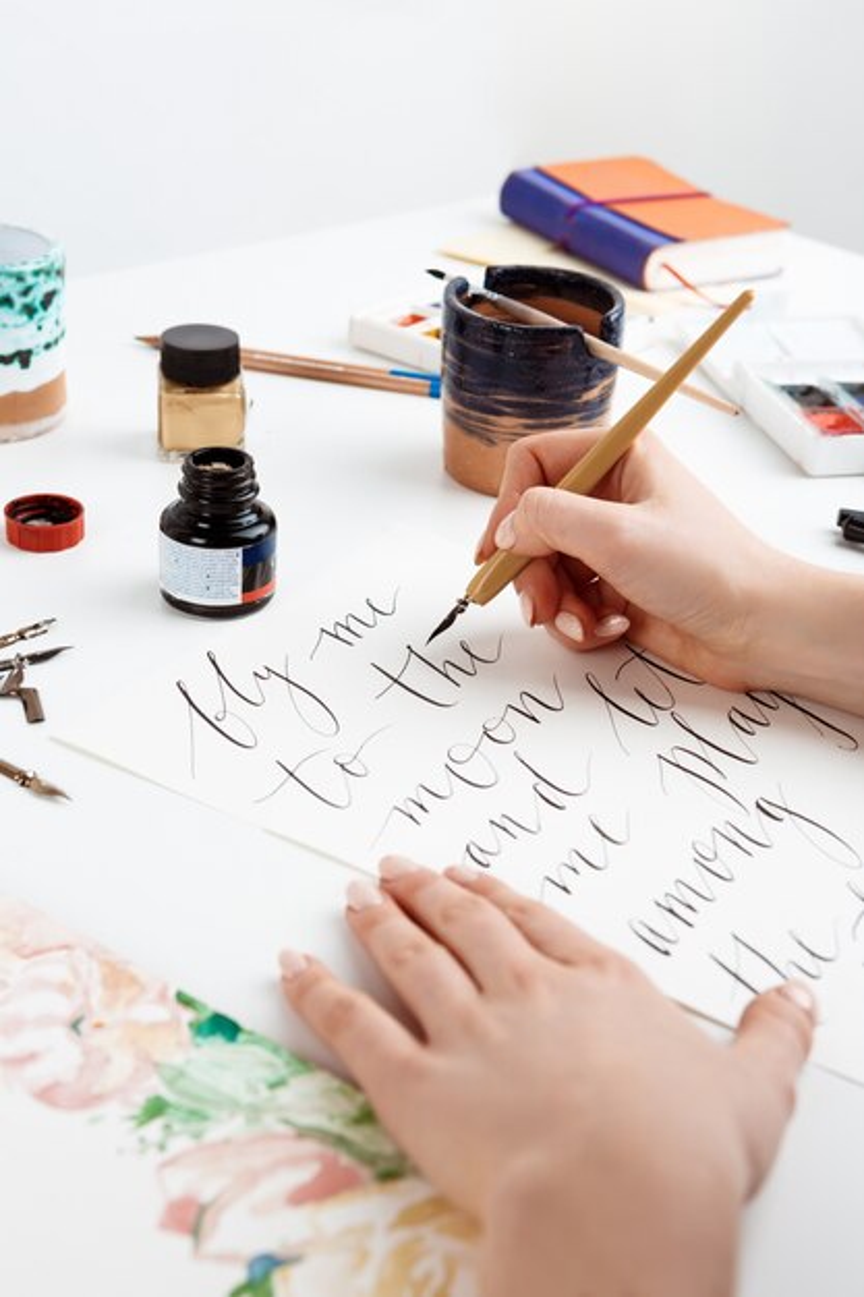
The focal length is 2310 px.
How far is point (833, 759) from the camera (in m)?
0.803
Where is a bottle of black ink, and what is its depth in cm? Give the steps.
Pixel: (218, 537)
Opposite edges: (216, 616), (218, 446)
Size in pixels = √((218 - 216)² + (616 - 446)²) = 170 px
Real size ≈ 6.1 cm
Distance from the camera = focal length · real size / size in pixels = 2310 · 6.1 / 170 = 82.9 cm
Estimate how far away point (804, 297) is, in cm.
118.2
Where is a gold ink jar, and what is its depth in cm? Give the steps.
Pixel: (199, 390)
Opposite edges: (197, 448), (204, 326)
Size in pixels = √((204 - 197)² + (448 - 326)²) = 122 px
Real size ≈ 5.0 cm
Distance from the camera = focal length · real size / size in pixels = 2310 · 5.0 / 122 = 94.7 cm
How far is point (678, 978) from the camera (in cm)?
70.9
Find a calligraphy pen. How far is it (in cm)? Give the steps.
Pixel: (597, 460)
Opposite edges: (427, 643), (751, 295)
Size in pixels = √((751 - 427)² + (643 - 295)²) = 475 px
Real size ≈ 17.5 cm
Distance from the camera = focal length · real size / size in pixels = 2310 · 17.5 / 475 = 85.1 cm
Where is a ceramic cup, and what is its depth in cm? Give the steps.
Pixel: (523, 365)
Opposite edges: (450, 475), (585, 276)
Size in pixels = √((585 - 450)² + (475 - 276)²) = 240 px
Real size ≈ 9.7 cm
Distance from the camera = focal length · real size / size in pixels = 2310 · 9.7 / 240 = 93.4 cm
